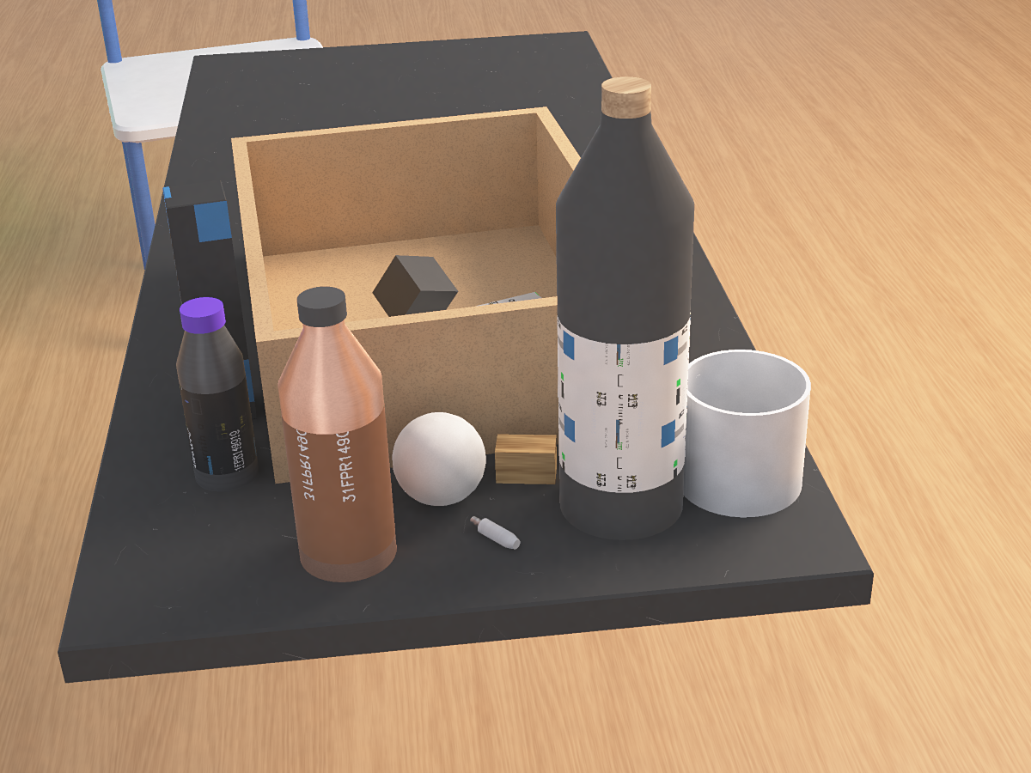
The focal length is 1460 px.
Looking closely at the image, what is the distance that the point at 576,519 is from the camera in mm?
1020

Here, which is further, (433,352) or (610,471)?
(433,352)

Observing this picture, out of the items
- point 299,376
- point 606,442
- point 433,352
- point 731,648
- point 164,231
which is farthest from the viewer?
point 731,648

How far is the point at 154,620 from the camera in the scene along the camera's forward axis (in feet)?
3.115

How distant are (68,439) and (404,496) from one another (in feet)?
5.466

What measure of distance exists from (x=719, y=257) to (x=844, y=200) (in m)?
0.424

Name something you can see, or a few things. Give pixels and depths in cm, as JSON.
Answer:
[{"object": "mug", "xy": [745, 445], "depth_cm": 99.8}]

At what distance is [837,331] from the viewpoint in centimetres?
283.2

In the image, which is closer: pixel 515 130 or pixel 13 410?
pixel 515 130

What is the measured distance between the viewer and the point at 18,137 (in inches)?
151.45

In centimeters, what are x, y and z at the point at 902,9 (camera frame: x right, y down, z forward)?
(122.0, -119.0, 460.8)

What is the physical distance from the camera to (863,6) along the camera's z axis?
464.3cm

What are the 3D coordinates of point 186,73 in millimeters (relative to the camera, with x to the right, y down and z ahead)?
(-638, -608, 2839)

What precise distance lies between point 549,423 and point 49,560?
1409 mm

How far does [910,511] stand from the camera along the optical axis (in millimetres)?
2321

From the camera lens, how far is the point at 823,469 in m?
2.428

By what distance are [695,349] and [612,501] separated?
10.99 inches

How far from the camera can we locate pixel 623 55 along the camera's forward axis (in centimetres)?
429.2
